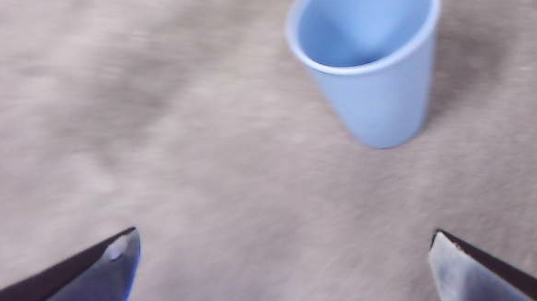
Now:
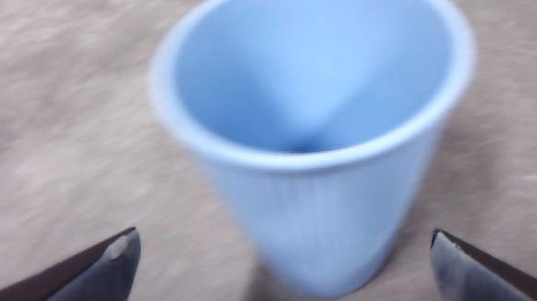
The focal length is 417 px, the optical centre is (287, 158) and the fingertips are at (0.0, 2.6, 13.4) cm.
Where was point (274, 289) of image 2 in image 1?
[353, 145]
